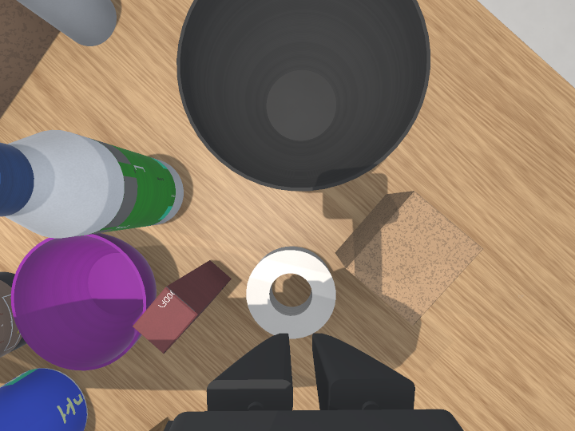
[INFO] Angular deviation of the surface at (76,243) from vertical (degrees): 23 degrees
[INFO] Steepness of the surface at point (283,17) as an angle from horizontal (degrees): 52 degrees
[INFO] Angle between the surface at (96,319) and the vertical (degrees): 39 degrees
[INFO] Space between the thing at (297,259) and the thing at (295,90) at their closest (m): 0.05m
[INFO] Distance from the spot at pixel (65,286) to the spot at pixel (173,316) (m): 0.13m
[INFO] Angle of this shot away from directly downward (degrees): 4 degrees
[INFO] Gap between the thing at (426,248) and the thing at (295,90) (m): 0.03m
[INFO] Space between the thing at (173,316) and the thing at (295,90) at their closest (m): 0.07m
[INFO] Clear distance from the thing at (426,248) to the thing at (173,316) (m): 0.09m
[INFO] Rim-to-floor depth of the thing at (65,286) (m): 0.04m
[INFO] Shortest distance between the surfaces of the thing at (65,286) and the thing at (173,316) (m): 0.01m
